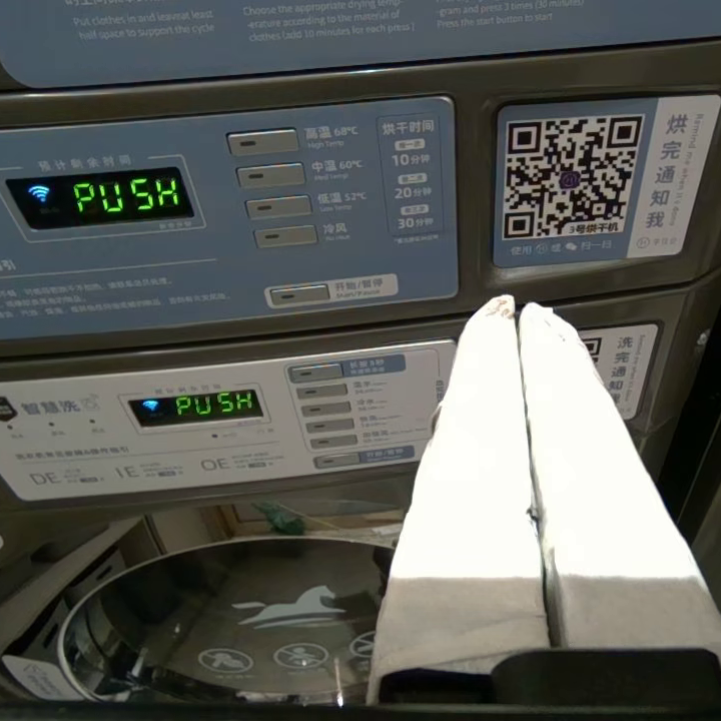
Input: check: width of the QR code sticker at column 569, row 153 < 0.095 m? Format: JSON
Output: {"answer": true}
